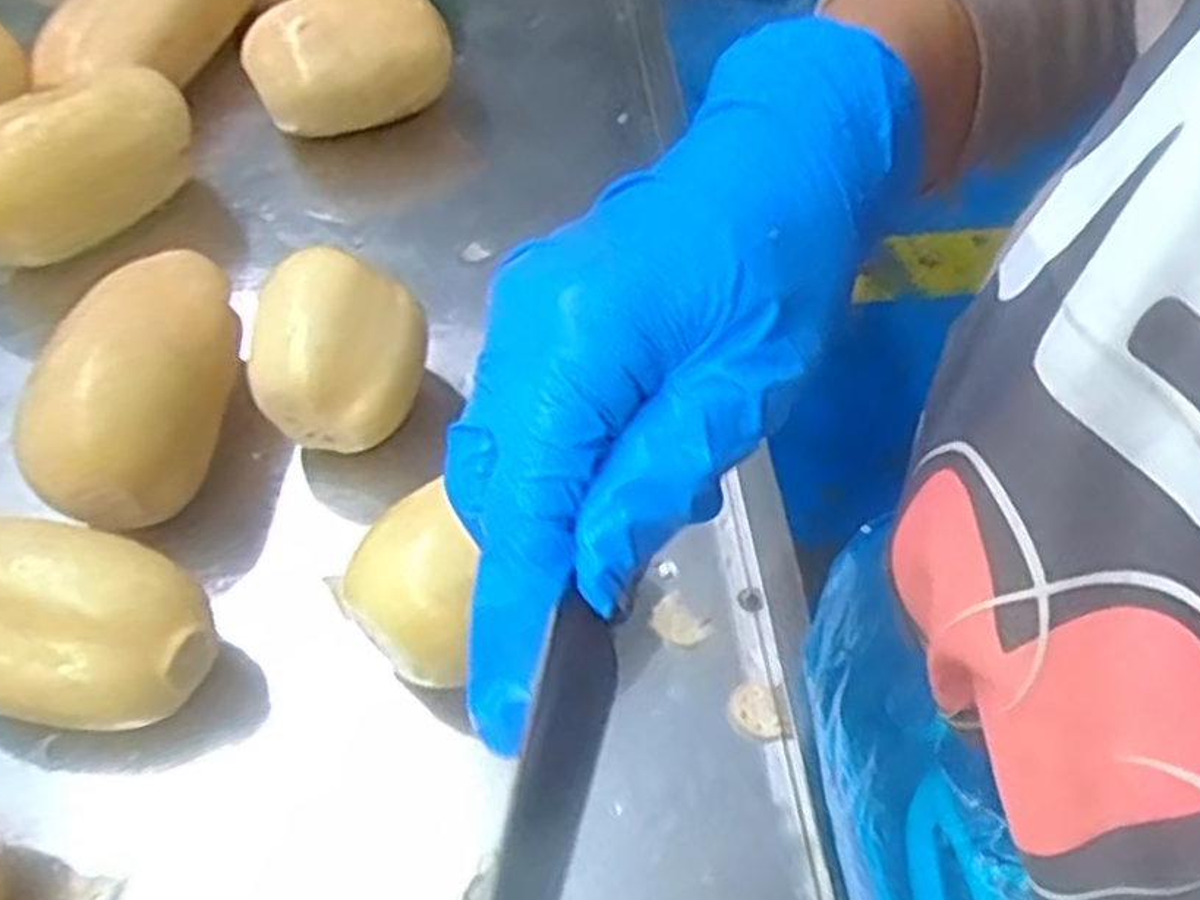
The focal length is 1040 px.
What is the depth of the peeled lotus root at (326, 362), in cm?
46.3
